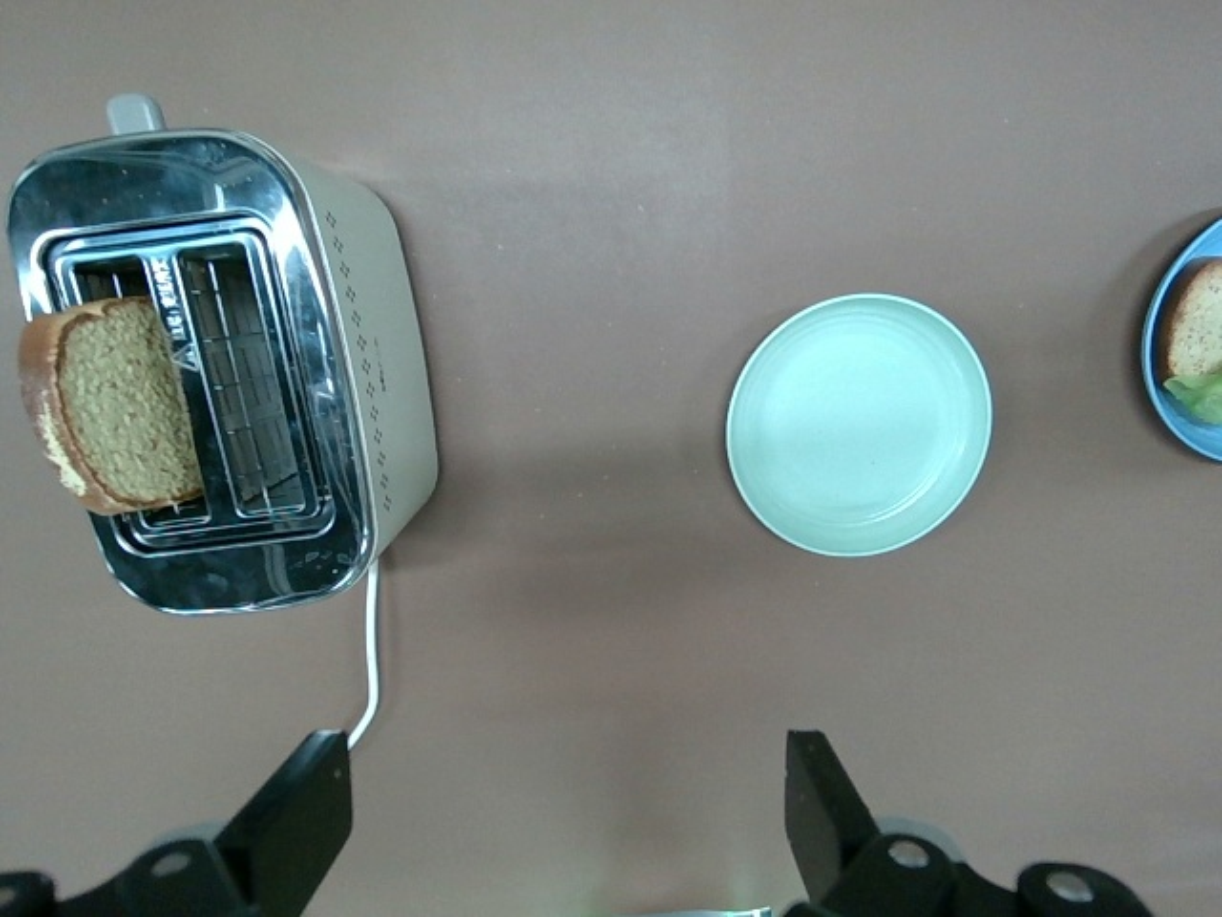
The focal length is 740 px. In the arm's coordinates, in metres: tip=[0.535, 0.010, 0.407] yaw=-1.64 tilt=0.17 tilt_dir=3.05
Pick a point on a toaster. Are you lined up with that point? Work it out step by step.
Toaster: pixel (264, 256)
Where the gripper would land: (604, 409)
Gap right in the picture ≈ -0.161 m
Gap up in the picture ≈ 0.113 m
Picture right, in the arm's axes = (cos(yaw), sin(yaw)) = (cos(-1.64), sin(-1.64)) = (-0.069, -0.998)
Picture up, in the arm's axes = (-sin(yaw), cos(yaw)) = (0.998, -0.069)
Move = gap right × picture right + gap up × picture up = -0.161 × (-0.069, -0.998) + 0.113 × (0.998, -0.069) = (0.124, 0.153) m
New position = tip + move = (0.535, 0.010) + (0.124, 0.153) = (0.659, 0.163) m
Distance to move = √(0.124² + 0.153²) = 0.197 m
Lined up (within 0.02 m)? 0.197 ≥ 0.02, so no
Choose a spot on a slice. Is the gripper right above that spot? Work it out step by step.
Slice: pixel (104, 400)
Where the gripper would land: (604, 409)
Gap right in the picture ≈ -0.236 m
Gap up in the picture ≈ 0.049 m
Picture right, in the arm's axes = (cos(yaw), sin(yaw)) = (cos(-1.64), sin(-1.64)) = (-0.069, -0.998)
Picture up, in the arm's axes = (-sin(yaw), cos(yaw)) = (0.998, -0.069)
Move = gap right × picture right + gap up × picture up = -0.236 × (-0.069, -0.998) + 0.049 × (0.998, -0.069) = (0.065, 0.232) m
New position = tip + move = (0.535, 0.010) + (0.065, 0.232) = (0.600, 0.242) m
Distance to move = √(0.065² + 0.232²) = 0.241 m
Lined up (within 0.02 m)? 0.241 ≥ 0.02, so no
